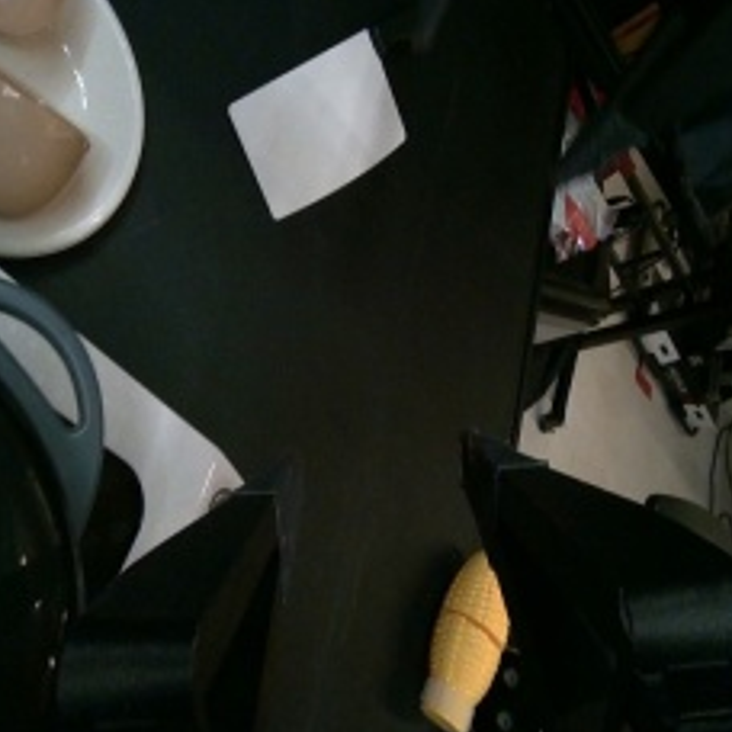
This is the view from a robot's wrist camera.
Q: Checking: how far is point x=364, y=630 from my camera right now?
A: Close to 27.1 cm.
Q: Tell me how far into the scene point x=662, y=467 sits, measured from the camera.
A: Looks like 207.5 cm.
Q: Which is at less depth: point x=306, y=447 or point x=701, y=194?
A: Point x=306, y=447 is the nearer one.
Q: Not the pixel distance, the real one: how far is point x=306, y=447 from point x=662, y=467?
A: 223.7 cm
Q: Distance from camera to point x=444, y=386 minus distance to point x=33, y=194: what is it?
A: My estimate is 15.1 cm.
Q: If I drew a straight line from point x=701, y=492 to point x=33, y=194, how long would it be?
A: My estimate is 274.9 cm.
Q: What depth does the camera see point x=701, y=492 at?
A: Roughly 229.7 cm.
